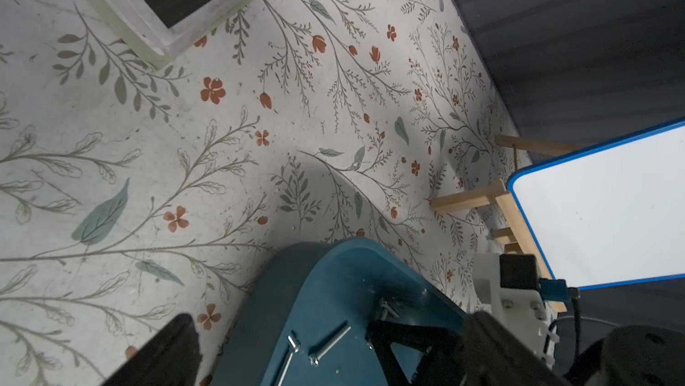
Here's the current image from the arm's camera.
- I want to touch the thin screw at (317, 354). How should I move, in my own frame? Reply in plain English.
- Approximately 0.7 centimeters to the left, 14.8 centimeters down and 8.4 centimeters forward.
